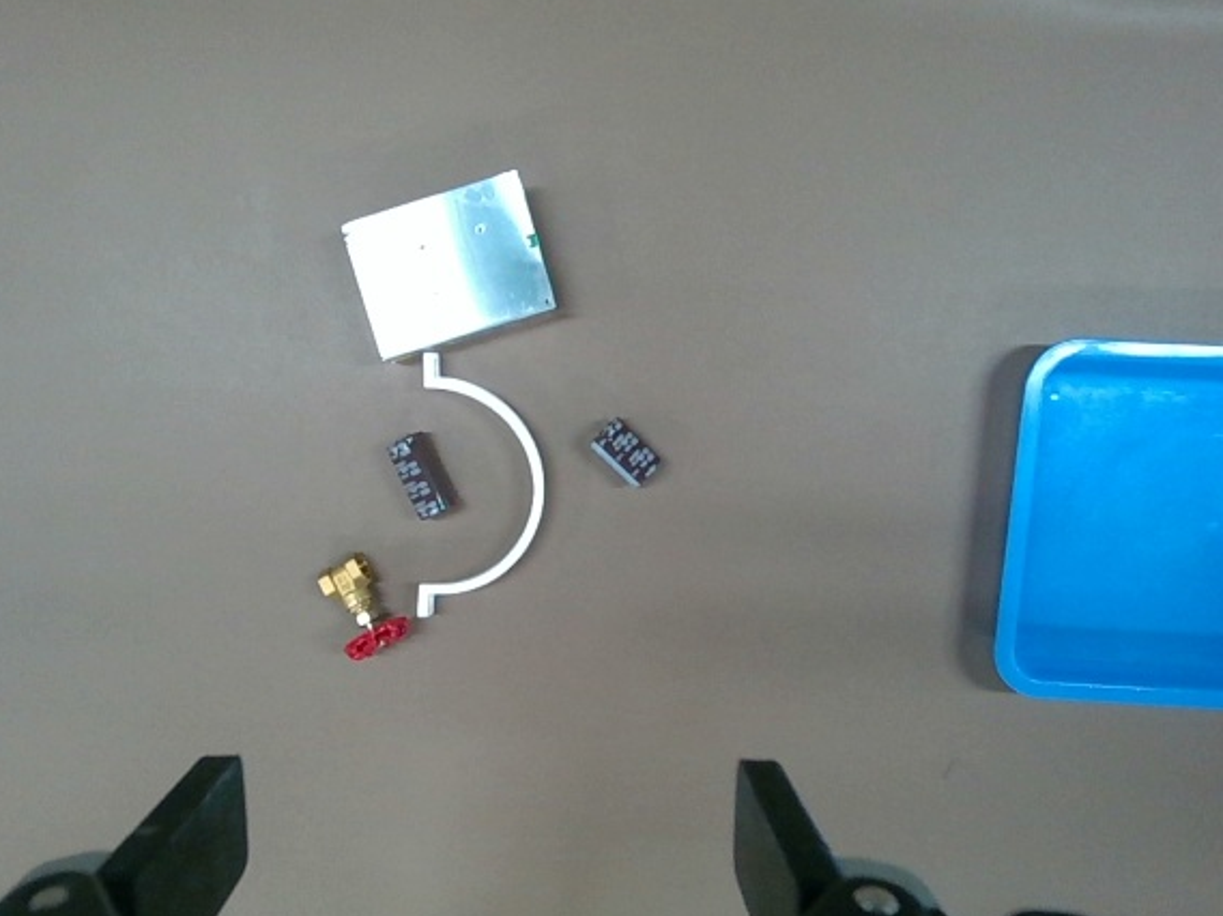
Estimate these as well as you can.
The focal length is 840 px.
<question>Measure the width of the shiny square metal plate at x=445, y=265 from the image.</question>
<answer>0.13 m.</answer>
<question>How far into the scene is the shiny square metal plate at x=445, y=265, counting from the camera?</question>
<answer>0.58 m.</answer>
